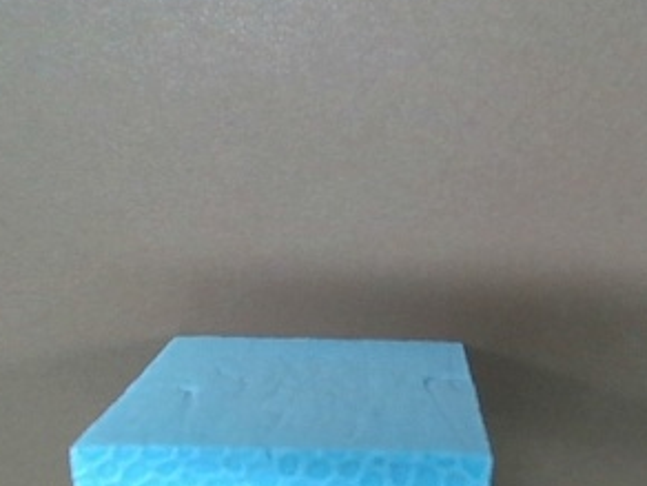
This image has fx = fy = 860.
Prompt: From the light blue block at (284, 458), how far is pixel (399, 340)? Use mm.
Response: About 59 mm.

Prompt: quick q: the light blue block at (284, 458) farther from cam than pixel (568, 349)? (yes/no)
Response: No.

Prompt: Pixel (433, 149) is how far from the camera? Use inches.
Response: About 6.7 in.

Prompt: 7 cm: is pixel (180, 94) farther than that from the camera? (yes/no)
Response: Yes.

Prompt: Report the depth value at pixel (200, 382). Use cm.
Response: About 15.1 cm.

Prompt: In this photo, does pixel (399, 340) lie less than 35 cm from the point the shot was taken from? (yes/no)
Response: Yes.

